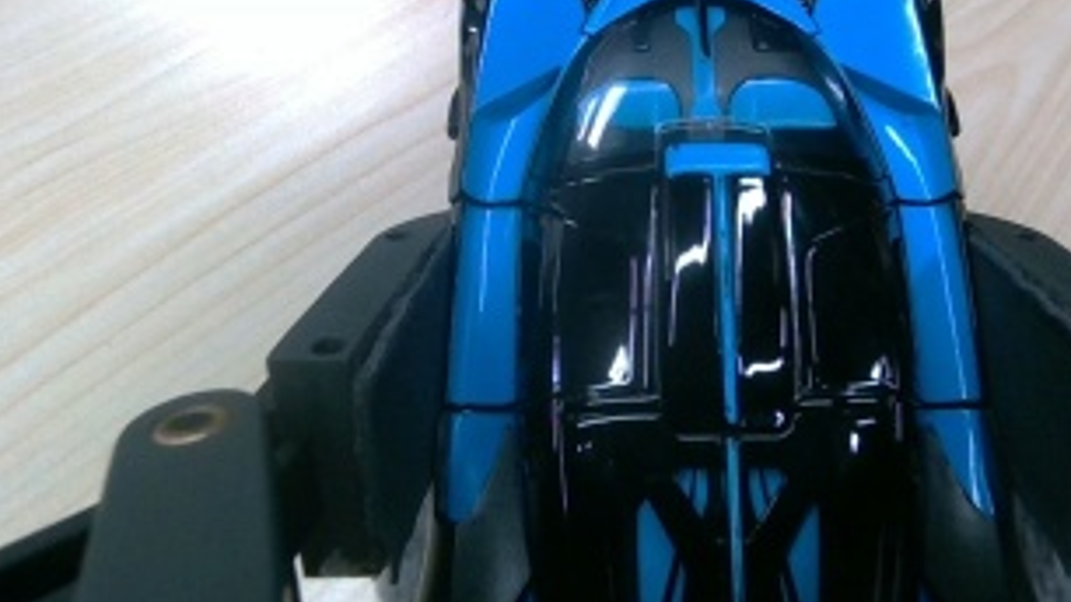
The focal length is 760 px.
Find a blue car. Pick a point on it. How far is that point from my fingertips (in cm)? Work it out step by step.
Where the fingertips would meet: at (695, 264), depth: about 11.4 cm
Blue car: at (715, 446), depth: about 7.3 cm
Ahead = object depth - fingertip depth = 7.3 - 11.4 = -4.1 cm
Right of the fingertips: about -0.1 cm
Down from the fingertips: about 1.5 cm
Straight-line distance = sqrt(ahead^2 + right^2 + down^2) = sqrt((-4.1)^2 + (-0.1)^2 + 1.5^2) = 4.4 cm
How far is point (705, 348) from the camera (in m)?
0.08
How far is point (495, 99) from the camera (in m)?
0.09
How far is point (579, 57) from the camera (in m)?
0.09
